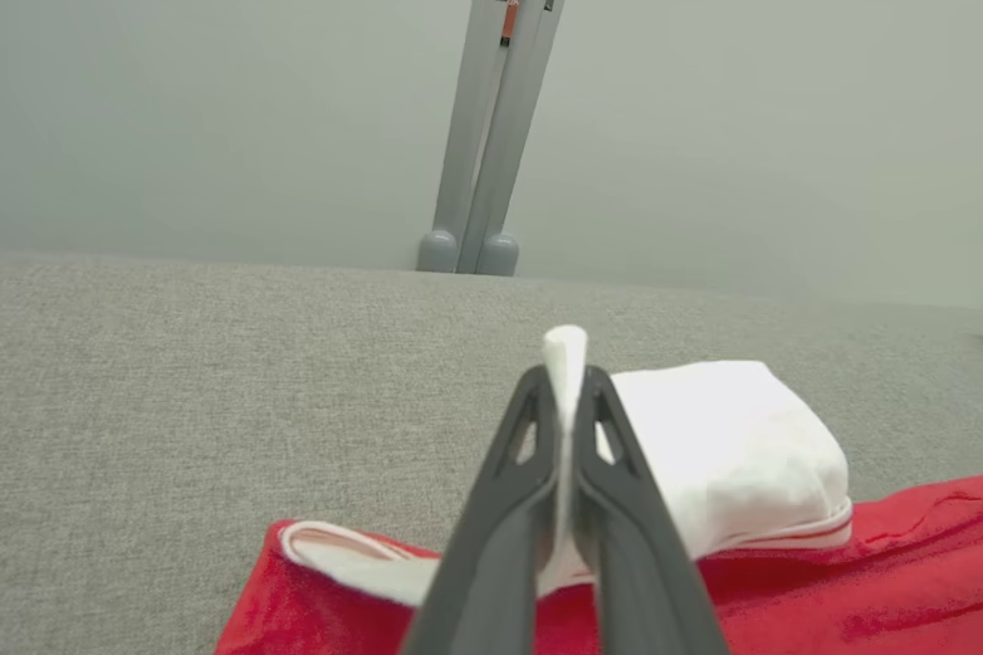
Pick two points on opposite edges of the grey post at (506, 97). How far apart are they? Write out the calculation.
Actual size ≈ 7.6 cm
Edges: (456, 87), (535, 103)
Apparent size = √((535 - 456)² + (103 - 87)²) = 81 px
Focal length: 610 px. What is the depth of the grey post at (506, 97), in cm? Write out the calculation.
Distance from the camera = focal length · actual size / apparent size = 610 · 7.6 / 81 = 57.2 cm
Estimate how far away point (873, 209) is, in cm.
81.6
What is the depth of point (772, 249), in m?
0.809
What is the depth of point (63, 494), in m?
0.178
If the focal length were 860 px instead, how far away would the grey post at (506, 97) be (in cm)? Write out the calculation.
Distance from the camera = focal length · actual size / apparent size = 860 · 7.6 / 81 = 80.7 cm
